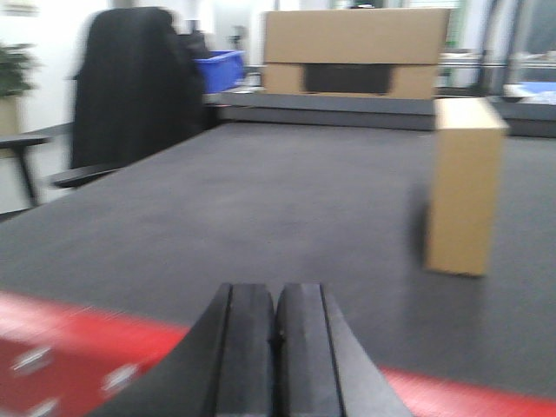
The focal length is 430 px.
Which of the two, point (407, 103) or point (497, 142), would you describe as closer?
point (497, 142)

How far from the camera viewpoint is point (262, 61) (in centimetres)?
121.0

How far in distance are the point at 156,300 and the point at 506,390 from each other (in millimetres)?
289

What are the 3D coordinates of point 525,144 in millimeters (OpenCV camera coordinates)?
(543, -94, 928)

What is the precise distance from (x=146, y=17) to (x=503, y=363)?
52.55 inches

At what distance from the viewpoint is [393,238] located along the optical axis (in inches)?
20.39

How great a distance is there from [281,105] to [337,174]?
512 millimetres

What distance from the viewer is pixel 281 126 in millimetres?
1207

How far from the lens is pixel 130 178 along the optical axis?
30.00 inches

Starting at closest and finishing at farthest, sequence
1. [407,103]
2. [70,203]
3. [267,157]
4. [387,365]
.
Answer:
[387,365]
[70,203]
[267,157]
[407,103]

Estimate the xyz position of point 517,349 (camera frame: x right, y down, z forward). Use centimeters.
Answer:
(19.0, 12.4, 33.5)

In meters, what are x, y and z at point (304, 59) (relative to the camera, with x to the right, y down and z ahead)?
(0.093, -0.350, 1.167)

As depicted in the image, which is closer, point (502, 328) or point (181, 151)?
point (502, 328)

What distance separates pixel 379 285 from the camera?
42.5 centimetres

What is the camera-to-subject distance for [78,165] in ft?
4.710

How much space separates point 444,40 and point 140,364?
102.6cm

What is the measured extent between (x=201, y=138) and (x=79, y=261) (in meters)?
0.645

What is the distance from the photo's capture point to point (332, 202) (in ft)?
2.067

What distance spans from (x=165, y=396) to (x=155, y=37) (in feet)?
4.635

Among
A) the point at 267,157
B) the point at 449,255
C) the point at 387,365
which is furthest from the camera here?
the point at 267,157

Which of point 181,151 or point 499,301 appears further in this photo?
point 181,151

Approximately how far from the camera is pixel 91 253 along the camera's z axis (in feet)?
1.629

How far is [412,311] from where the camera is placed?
0.385 metres
